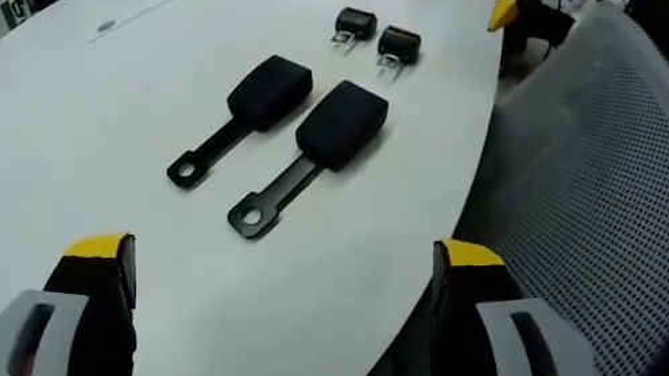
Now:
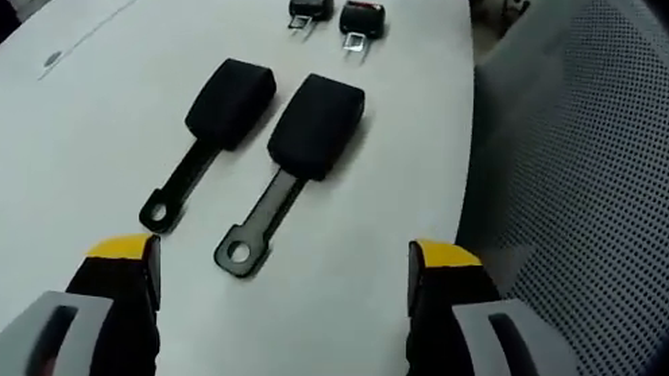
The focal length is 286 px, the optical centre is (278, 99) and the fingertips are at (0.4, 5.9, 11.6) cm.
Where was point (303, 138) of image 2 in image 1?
[328, 133]
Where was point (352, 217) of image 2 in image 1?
[359, 207]
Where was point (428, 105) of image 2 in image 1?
[445, 128]
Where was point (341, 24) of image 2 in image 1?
[380, 46]
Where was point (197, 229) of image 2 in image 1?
[218, 190]
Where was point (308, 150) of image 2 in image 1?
[330, 143]
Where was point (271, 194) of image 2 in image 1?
[290, 174]
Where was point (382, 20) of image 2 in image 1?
[417, 49]
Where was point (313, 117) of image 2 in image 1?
[340, 117]
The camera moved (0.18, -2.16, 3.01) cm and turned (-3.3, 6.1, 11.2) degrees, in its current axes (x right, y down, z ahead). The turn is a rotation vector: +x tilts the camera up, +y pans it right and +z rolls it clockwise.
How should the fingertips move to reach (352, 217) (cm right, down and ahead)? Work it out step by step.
Match in image 1: (359, 207)
Lens distortion: small
With the camera's turn undone = (359, 207) rotated by (3.3, -6.1, -11.2) degrees = (343, 172)
Parallax in y = 172 - 217 = -45 px
Pixels from centre = 172 - 99 = 73 px
Depth = (focal length * move down - pixels from centre * move ahead) / parallax = (286 * (-2.16) - 73 * 3.01) / (-45) = (-617.76 - 219.73) / (-45) = -837.49 / (-45) = 18.6 cm
Right of the camera ~ 5.3 cm
Down from the camera ~ 8.4 cm
Offset = (right, down, depth) - fingertips = (5.3, 8.4, 18.6) - (0.4, 5.9, 11.6) = (4.9, 2.5, 7.0) cm
Between the fingers? no
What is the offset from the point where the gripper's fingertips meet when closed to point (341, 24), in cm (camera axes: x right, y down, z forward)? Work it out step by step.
Match in image 1: (380, 46)
Lens distortion: too large to triangulate
Depth by eye ~ 30.9 cm
Right of the camera ~ 7.1 cm
Down from the camera ~ -8.4 cm
Offset = (right, down, depth) - fingertips = (7.1, -8.4, 30.9) - (0.4, 5.9, 11.6) = (6.7, -14.3, 19.3) cm
Between the fingers? no
